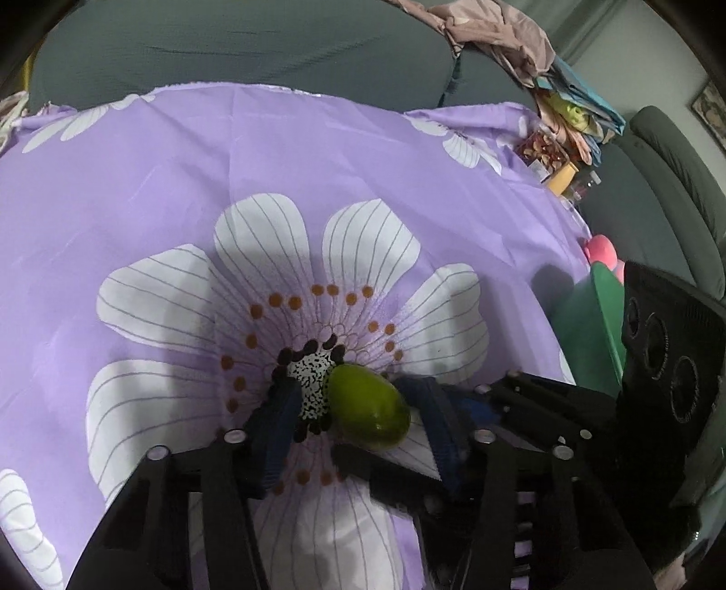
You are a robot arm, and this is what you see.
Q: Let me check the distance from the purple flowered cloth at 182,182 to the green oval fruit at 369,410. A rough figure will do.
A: 18 cm
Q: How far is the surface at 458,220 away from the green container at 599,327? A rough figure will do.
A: 17 cm
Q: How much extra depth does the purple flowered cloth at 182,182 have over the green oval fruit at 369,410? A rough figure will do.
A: 3 cm
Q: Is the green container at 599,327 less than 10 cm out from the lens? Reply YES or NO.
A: NO
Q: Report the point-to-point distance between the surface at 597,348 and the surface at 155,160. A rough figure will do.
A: 37 cm
